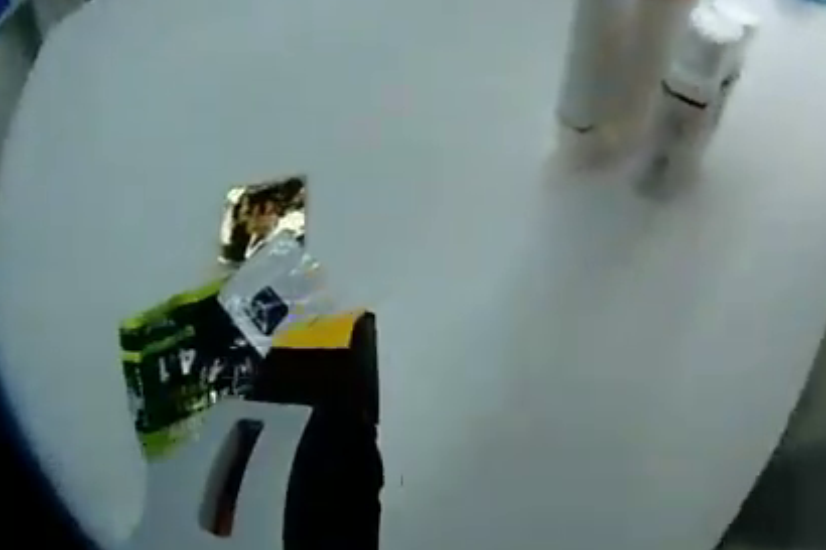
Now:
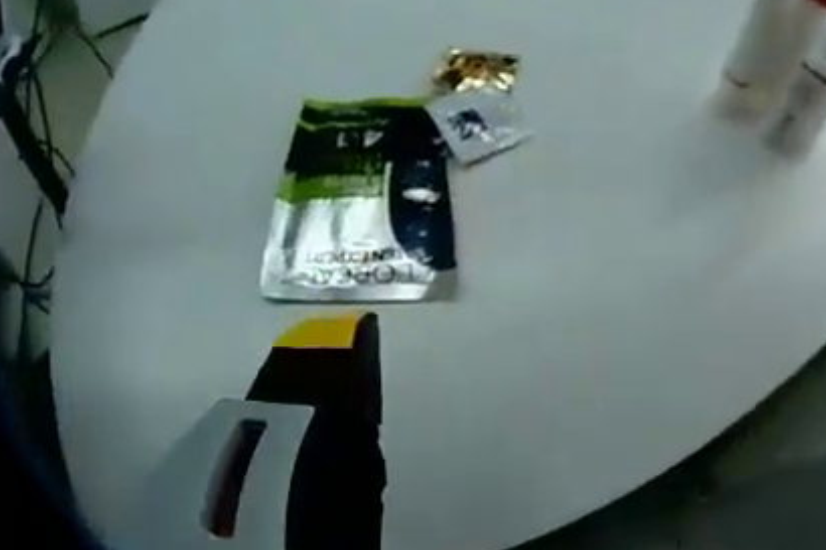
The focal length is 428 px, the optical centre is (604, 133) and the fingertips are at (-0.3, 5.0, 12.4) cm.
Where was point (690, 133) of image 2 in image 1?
[534, 218]
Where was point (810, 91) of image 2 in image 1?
[684, 121]
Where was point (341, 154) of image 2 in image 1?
[170, 390]
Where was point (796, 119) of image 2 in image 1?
[672, 158]
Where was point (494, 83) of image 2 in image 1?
[283, 231]
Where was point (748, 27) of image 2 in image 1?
[577, 50]
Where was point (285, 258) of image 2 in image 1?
out of view
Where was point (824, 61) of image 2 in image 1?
[696, 78]
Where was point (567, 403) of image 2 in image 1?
out of view
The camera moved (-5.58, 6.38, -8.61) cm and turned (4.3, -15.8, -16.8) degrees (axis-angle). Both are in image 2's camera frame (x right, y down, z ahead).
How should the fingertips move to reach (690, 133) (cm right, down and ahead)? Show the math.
Match in image 1: (534, 218)
Lens distortion: small
With the camera's turn undone = (534, 218) rotated by (-4.3, 15.8, 16.8) degrees = (625, 243)
Shift in y = 243 - 133 = 110 px
Pixels from centre = 243 - 133 = 110 px
Depth = (focal length · move down - pixels from centre · move ahead) / shift = (428 · 6.38 - 110 · (-8.61)) / 110 = (2730.64 - (-947.1)) / 110 = 3677.74 / 110 = 33.4 cm
Right of the camera = (x - centre x) · depth / focal length = (690 - 604) · 33.4 / 428 = 6.7 cm
Down from the camera = (y - centre y) · depth / focal length = (133 - 133) · 33.4 / 428 = 0.0 cm
From the fingertips = (right, down, depth) - fingertips = (6.7, 0.0, 33.4) - (-0.3, 5.0, 12.4) = (7.0, -5.0, 21.0) cm
Between the fingers? no
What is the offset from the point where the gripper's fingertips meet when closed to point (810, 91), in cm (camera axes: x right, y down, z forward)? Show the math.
Match in image 1: (684, 121)
Lens distortion: noticeable, but triangulation still works here
With the camera's turn undone = (684, 121) rotated by (-4.3, 15.8, 16.8) degrees = (810, 198)
Shift in y = 198 - 91 = 107 px
Pixels from centre = 198 - 133 = 65 px
Depth = (focal length · move down - pixels from centre · move ahead) / shift = (428 · 6.38 - 65 · (-8.61)) / 107 = (2730.64 - (-559.65)) / 107 = 3290.29 / 107 = 30.8 cm
Right of the camera ≈ 16.3 cm
Down from the camera ≈ -3.3 cm
From the fingertips = (right, down, depth) - fingertips = (16.3, -3.3, 30.8) - (-0.3, 5.0, 12.4) = (16.6, -8.3, 18.4) cm
Between the fingers? no
